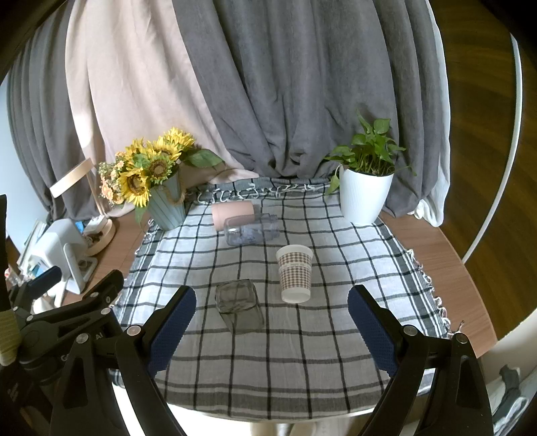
From the image, the width of the houndstooth paper cup at (293, 258) is estimated at 5.6cm.
The checked cloth at (308, 365) sits 27.3cm from the camera.
The length of the houndstooth paper cup at (293, 258) is about 10.6cm.
Of the houndstooth paper cup at (293, 258) and the white plant pot at (362, 193), the one nearer the lens is the houndstooth paper cup.
